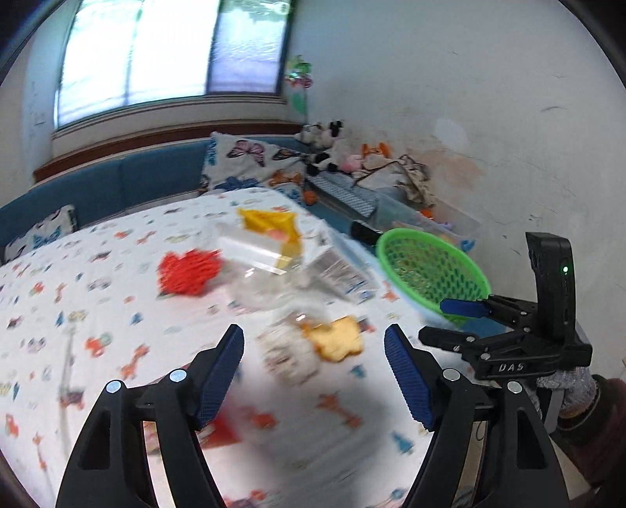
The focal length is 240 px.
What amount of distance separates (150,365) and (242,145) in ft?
3.92

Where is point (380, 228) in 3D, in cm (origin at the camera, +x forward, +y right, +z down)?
(103.4, 30.2, -16.7)

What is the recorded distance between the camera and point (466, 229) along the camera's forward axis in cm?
92.7

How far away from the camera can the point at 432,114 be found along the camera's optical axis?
34.94 inches

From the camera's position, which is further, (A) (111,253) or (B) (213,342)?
(A) (111,253)

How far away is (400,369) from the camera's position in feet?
0.31

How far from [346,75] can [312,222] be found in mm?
1347

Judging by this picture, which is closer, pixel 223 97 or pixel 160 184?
pixel 160 184

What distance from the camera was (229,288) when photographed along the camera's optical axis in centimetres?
32.5

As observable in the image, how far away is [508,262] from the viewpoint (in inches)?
31.24

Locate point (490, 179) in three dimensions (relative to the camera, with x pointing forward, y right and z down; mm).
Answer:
(775, 759, -371)

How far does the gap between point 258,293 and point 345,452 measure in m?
0.23

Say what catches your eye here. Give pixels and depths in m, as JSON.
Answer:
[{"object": "peel", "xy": [339, 338], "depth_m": 0.265}]

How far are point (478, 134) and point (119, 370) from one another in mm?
1290

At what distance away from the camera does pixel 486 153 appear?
0.75 meters

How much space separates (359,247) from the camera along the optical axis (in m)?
0.47

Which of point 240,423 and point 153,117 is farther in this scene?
point 153,117

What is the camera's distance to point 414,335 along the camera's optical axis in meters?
0.30
